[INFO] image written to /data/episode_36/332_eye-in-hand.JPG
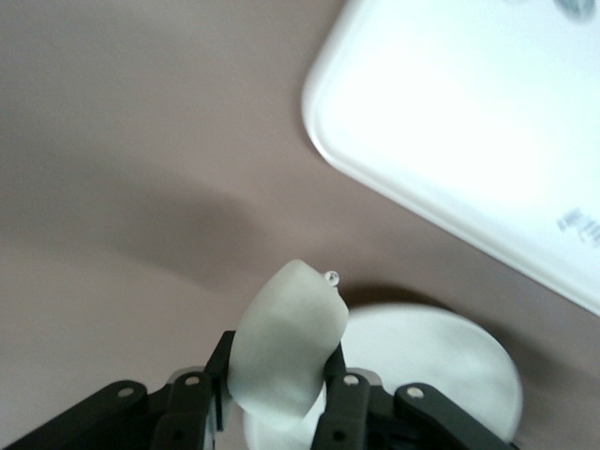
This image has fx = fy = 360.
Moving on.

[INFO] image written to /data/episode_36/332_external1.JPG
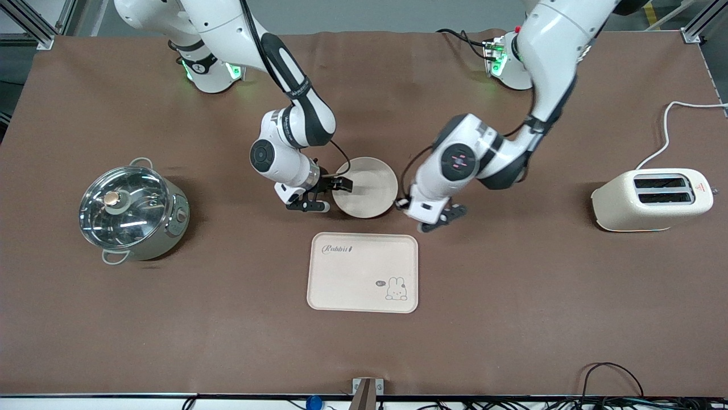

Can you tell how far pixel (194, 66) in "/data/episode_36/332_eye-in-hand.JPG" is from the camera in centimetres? 19.3
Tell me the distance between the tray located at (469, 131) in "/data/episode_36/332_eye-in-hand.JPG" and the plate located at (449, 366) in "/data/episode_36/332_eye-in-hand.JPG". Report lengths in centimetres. 16.6
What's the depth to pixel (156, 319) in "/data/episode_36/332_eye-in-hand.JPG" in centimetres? 24.5
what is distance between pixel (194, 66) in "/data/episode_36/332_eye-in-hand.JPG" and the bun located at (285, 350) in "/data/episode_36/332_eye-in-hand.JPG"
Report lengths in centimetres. 15.4
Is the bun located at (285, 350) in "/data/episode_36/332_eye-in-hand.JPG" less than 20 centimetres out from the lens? yes
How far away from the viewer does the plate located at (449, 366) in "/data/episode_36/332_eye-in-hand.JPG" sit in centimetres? 26.3
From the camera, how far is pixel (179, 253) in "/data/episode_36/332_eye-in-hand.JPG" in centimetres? 22.9
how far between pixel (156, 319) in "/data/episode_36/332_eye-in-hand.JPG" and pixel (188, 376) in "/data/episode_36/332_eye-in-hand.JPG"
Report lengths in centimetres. 14.1
